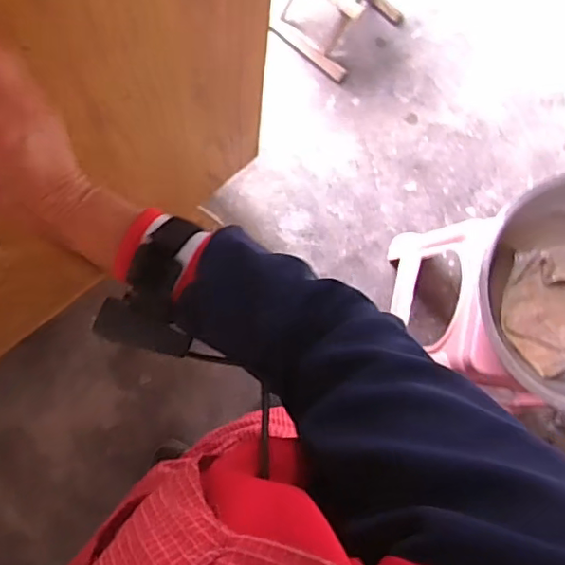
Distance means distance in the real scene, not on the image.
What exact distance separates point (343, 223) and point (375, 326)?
1.007m

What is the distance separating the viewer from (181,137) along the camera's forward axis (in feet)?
2.695

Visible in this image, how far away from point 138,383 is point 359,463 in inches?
42.31

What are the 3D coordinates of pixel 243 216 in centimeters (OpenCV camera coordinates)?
(-9.0, -15.2, 134.8)

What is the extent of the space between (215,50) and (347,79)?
0.789 metres

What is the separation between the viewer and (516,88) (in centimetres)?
147.5

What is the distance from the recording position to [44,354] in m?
1.229

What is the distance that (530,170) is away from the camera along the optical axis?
4.675 ft

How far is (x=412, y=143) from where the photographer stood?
141.4 centimetres

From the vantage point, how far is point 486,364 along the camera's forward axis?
0.870m

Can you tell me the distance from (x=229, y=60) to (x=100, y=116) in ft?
0.695

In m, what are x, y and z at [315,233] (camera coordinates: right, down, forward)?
(0.078, -0.114, 1.358)

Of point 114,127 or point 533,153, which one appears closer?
point 114,127

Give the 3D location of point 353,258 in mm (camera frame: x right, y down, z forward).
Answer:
(169, -57, 1370)

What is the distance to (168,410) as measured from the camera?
1.305 m

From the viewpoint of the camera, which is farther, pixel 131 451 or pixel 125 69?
pixel 131 451

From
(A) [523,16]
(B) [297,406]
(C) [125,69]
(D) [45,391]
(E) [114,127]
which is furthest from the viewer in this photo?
(A) [523,16]

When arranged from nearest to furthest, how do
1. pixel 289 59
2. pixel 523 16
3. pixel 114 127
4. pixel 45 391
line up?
pixel 114 127
pixel 45 391
pixel 289 59
pixel 523 16

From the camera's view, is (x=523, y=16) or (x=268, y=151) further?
(x=523, y=16)

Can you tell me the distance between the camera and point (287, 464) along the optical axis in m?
0.347

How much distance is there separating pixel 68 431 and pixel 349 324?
1.066m

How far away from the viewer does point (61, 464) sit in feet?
4.161

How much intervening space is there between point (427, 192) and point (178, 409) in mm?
782
